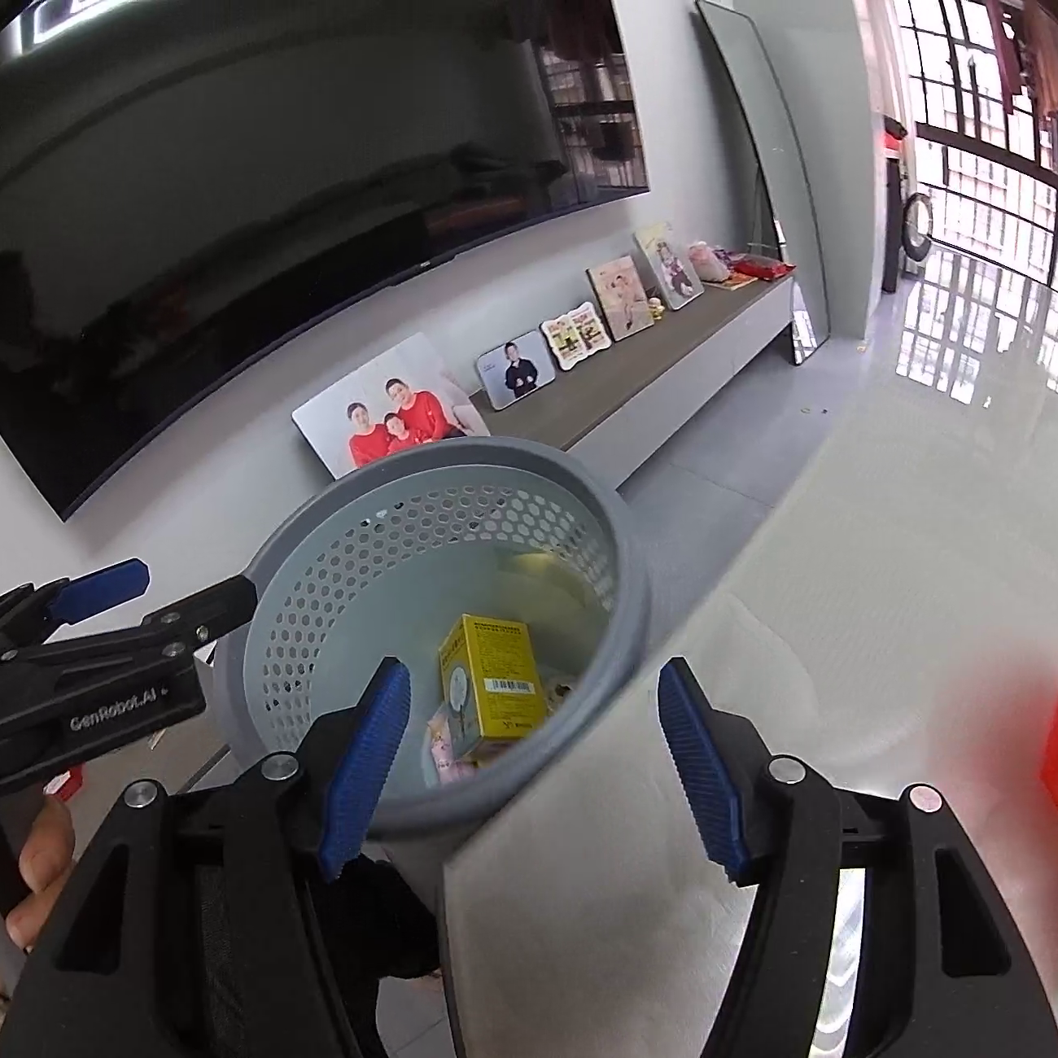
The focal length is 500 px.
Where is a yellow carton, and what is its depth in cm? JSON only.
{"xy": [487, 662], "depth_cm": 41.8}
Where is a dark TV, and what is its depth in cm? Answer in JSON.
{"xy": [433, 141], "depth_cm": 63.2}
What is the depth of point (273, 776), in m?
0.070
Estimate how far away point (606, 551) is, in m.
0.280
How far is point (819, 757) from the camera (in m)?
0.142
